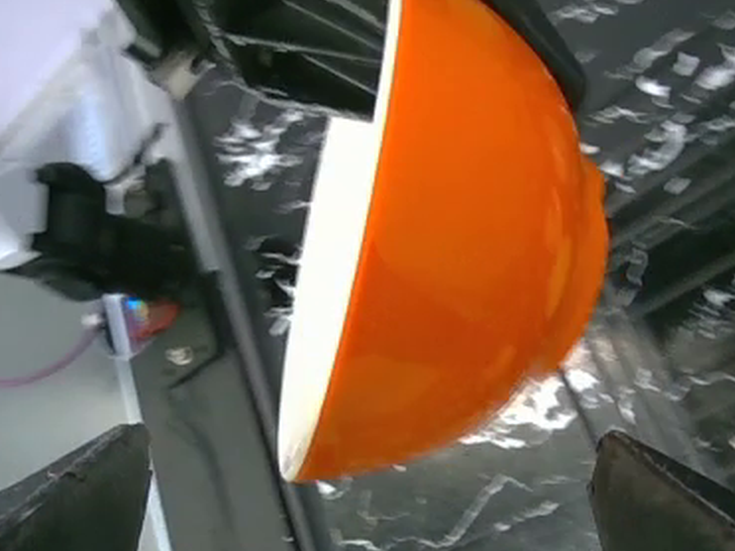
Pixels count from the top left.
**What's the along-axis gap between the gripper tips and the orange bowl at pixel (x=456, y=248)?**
15 mm

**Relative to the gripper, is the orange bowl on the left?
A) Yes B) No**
B

